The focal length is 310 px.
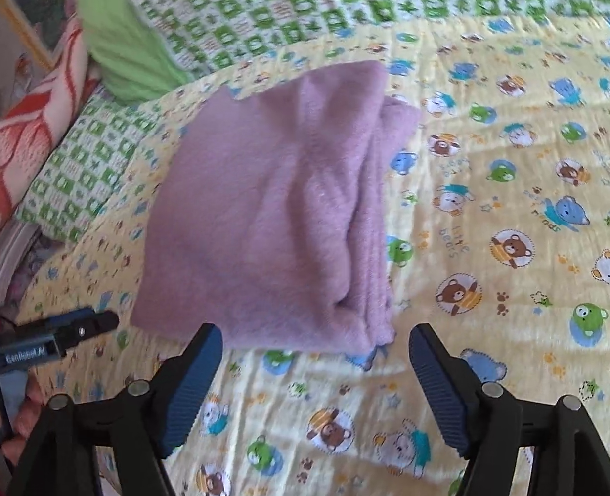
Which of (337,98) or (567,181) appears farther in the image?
(337,98)

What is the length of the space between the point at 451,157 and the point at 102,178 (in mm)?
632

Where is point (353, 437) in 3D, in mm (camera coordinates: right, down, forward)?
(28, 114, 156)

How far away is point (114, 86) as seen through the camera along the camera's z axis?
58.8 cm

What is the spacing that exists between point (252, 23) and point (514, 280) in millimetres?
533

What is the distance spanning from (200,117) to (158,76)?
372mm

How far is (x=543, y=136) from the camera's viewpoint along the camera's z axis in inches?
7.65

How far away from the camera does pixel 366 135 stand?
201mm

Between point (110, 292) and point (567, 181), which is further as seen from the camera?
point (110, 292)

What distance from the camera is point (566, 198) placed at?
160 mm

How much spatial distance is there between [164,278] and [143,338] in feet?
0.28

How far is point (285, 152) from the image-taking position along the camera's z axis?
0.773ft

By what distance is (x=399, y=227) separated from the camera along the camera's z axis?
234 mm

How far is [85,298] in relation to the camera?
0.38 meters

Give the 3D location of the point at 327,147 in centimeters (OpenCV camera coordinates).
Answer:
(1.6, -7.2, 20.8)

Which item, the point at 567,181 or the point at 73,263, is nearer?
the point at 567,181

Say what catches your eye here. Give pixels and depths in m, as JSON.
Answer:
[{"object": "quilt", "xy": [540, 267], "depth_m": 0.150}, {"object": "plain green pillow", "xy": [119, 39], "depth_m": 0.462}]

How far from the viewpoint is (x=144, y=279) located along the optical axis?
0.27 meters
